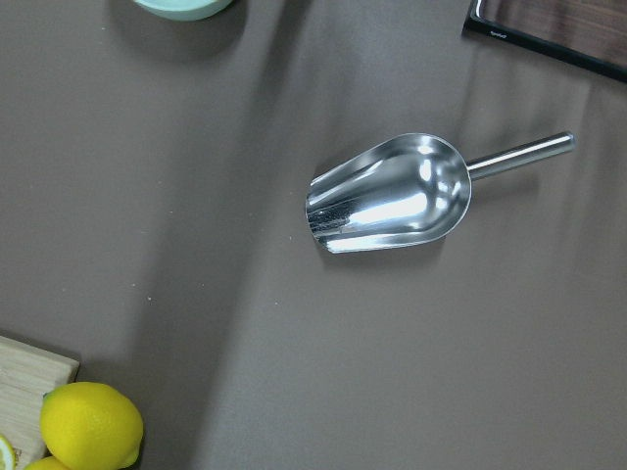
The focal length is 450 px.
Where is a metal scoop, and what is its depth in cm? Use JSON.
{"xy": [399, 195], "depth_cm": 41.0}
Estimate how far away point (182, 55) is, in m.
0.435
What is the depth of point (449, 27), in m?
0.444
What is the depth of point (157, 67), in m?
0.433
